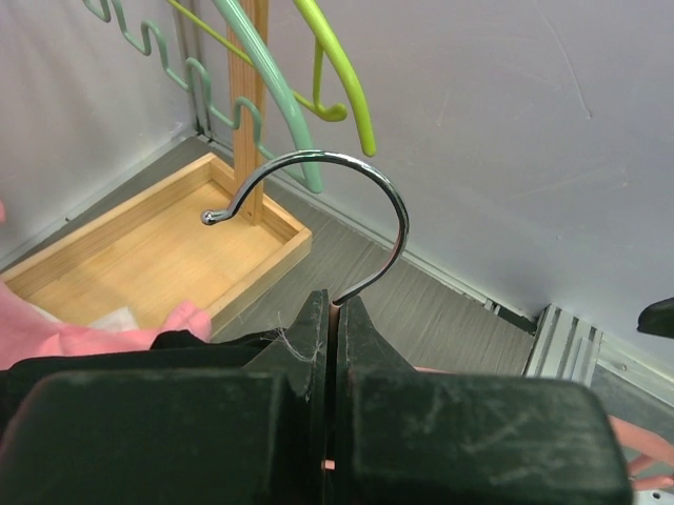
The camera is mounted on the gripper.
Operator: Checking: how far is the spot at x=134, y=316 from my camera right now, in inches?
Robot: 22.3
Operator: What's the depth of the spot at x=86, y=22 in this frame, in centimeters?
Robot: 54.0
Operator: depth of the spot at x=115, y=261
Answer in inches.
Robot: 24.0
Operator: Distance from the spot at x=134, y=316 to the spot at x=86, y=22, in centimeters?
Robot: 39.6
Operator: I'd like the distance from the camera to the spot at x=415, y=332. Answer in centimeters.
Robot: 61.7
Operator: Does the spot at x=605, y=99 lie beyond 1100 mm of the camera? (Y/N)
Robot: N
